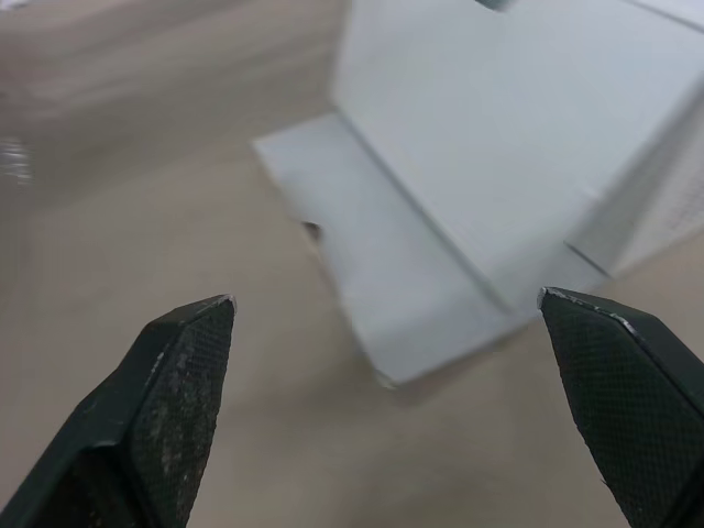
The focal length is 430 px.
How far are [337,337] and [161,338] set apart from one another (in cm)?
9.0

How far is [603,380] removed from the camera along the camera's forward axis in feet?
0.249

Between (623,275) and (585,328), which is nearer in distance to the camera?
(585,328)

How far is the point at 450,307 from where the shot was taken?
0.154m

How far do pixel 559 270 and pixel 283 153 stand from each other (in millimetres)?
138

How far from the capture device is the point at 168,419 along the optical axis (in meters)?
0.065

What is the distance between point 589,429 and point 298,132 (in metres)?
0.188

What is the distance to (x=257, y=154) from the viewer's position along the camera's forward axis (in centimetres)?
22.0

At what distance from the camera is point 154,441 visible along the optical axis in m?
0.061

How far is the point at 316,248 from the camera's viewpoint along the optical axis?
18.0cm

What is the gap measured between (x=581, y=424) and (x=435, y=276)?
8.4 cm

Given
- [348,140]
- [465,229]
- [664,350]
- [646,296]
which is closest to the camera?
[664,350]

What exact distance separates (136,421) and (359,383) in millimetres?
93

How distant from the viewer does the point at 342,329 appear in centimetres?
15.6

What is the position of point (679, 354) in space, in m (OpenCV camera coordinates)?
(0.049, 0.013, 0.064)

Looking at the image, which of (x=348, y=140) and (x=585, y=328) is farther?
(x=348, y=140)

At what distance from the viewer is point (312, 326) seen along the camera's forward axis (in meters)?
0.159

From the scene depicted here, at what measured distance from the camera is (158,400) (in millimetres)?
62

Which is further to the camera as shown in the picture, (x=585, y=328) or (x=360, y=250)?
(x=360, y=250)

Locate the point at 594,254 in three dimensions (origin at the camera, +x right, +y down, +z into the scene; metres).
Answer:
(0.087, -0.004, 0.154)

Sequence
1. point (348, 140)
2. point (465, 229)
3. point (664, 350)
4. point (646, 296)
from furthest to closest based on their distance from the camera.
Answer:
point (348, 140)
point (465, 229)
point (646, 296)
point (664, 350)

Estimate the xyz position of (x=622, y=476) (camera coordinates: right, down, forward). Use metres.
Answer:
(0.045, 0.035, 0.071)
